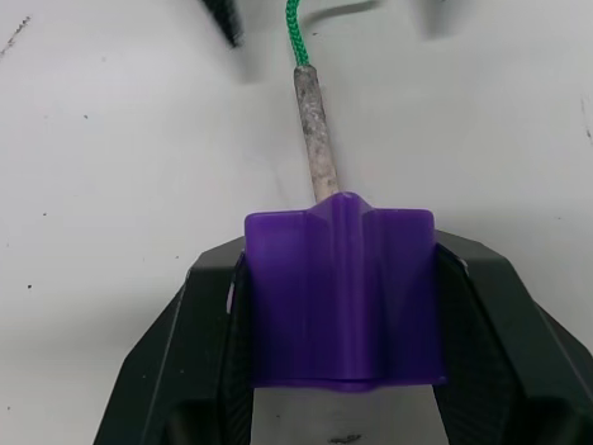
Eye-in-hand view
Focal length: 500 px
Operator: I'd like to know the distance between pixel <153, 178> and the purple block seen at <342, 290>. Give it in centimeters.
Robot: 5.3 centimeters
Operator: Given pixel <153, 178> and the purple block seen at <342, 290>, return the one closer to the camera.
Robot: the purple block seen at <342, 290>
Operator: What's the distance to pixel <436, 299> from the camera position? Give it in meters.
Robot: 0.080 meters
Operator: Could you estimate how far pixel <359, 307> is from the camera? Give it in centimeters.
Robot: 7.4 centimeters
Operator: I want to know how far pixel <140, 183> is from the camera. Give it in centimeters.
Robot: 10.6 centimeters
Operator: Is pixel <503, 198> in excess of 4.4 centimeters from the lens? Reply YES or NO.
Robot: YES
